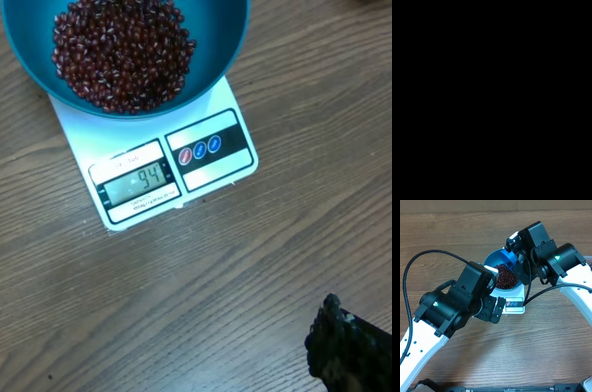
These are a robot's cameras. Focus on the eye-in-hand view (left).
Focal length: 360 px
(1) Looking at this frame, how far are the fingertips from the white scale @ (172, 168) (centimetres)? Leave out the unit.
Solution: 23.1
